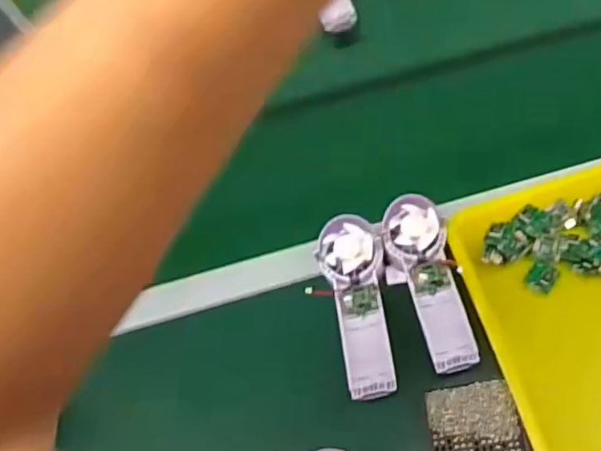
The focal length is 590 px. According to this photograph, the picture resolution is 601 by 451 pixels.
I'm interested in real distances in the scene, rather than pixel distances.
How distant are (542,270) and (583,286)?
0.044 m

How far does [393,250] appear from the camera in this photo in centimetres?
58.2

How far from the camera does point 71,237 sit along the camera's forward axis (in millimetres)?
210

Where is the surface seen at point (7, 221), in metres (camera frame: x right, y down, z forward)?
(-0.083, 0.000, 0.201)

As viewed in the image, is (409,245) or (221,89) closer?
(221,89)

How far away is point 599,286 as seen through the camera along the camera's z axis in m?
0.534

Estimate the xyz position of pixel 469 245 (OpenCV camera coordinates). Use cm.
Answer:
(17.1, 2.0, 57.3)

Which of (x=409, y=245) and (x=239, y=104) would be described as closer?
(x=239, y=104)

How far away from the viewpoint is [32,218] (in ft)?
0.667

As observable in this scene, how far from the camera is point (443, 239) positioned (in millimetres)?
579

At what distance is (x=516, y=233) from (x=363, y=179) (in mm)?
207

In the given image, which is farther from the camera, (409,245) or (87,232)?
(409,245)

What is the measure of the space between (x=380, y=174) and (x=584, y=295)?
0.284 meters

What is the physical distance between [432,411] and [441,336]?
0.223 feet

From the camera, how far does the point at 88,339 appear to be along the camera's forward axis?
0.220 m

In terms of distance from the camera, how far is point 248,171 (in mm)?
669

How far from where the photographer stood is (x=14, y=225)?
202mm

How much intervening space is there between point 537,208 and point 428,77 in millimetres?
270

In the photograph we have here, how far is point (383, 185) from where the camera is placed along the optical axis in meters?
0.708

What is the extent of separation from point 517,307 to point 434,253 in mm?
98

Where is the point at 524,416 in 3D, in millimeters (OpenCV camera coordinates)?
(192, 166, 473)
